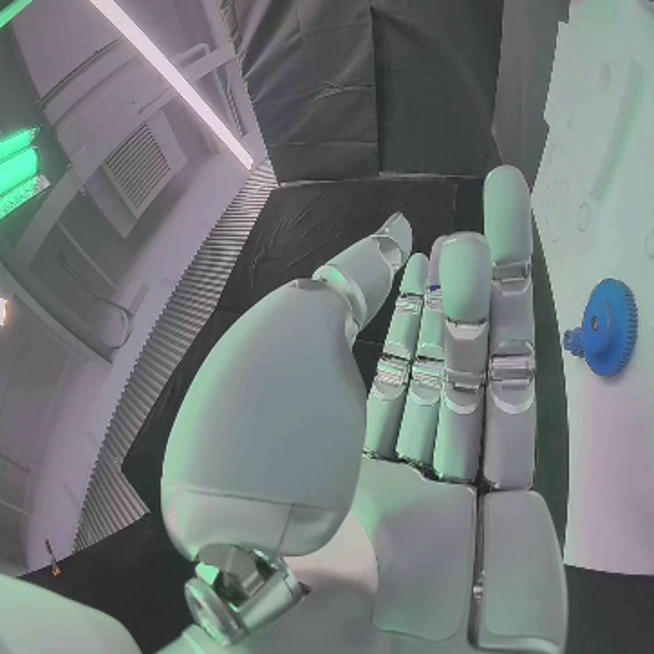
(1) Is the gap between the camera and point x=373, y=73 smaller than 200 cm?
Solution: Yes
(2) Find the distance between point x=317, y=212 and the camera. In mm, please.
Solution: 1417 mm
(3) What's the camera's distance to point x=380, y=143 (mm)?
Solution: 1250 mm
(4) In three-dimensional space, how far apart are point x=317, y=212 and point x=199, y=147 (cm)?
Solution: 119.9 cm
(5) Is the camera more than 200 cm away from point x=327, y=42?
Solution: No
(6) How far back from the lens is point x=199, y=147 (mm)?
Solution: 1676 mm
